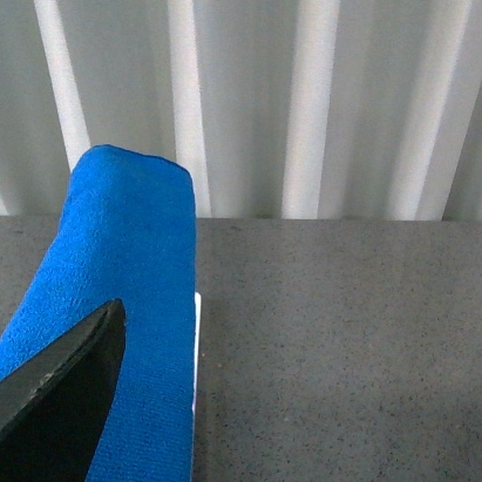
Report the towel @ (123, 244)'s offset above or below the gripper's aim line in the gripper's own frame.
Move the gripper 10.2 cm down.
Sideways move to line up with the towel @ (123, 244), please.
My estimate is 10.6 cm left.
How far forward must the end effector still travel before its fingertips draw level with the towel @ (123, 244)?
19.0 cm along the approach axis.
